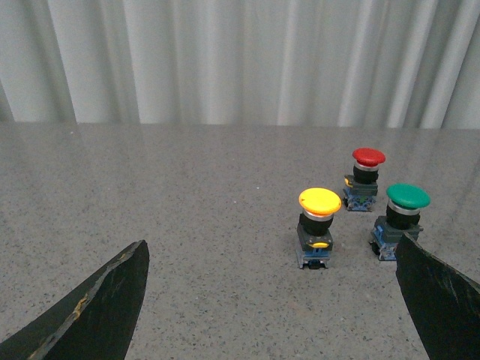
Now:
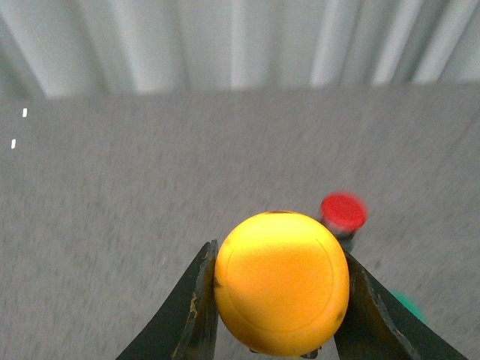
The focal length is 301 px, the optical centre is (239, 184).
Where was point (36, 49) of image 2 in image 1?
[145, 94]
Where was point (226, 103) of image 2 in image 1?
[274, 135]
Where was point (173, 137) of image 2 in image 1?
[236, 150]
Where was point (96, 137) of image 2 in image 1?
[180, 148]
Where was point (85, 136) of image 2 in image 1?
[172, 147]
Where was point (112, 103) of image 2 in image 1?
[189, 132]
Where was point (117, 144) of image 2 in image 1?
[195, 151]
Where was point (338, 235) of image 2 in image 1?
[365, 172]
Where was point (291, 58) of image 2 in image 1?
[323, 107]
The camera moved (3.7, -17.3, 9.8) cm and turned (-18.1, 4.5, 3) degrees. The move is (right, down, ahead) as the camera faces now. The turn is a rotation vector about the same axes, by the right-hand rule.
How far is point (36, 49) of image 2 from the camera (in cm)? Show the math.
Match in image 1: (145, 94)
Lens distortion: small
Corrected for the turn = (145, 94) rotated by (18.1, -4.5, -3) degrees = (92, -23)
Parallax in y = -23 - 49 = -72 px
Pixels from centre = -23 - 184 = -207 px
Depth = (focal length * move down - pixels from centre * move ahead) / parallax = (301 * (-17.3) - (-207) * 9.8) / (-72) = (-5207.3 - (-2028.6)) / (-72) = -3178.7 / (-72) = 44.1 cm
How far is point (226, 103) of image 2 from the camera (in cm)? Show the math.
Match in image 1: (274, 135)
Lens distortion: small
Corrected for the turn = (274, 135) rotated by (18.1, -4.5, -3) degrees = (247, 28)
Parallax in y = 28 - 103 = -75 px
Pixels from centre = 28 - 184 = -156 px
Depth = (focal length * move down - pixels from centre * move ahead) / parallax = (301 * (-17.3) - (-156) * 9.8) / (-75) = (-5207.3 - (-1528.8)) / (-75) = -3678.5 / (-75) = 49.0 cm
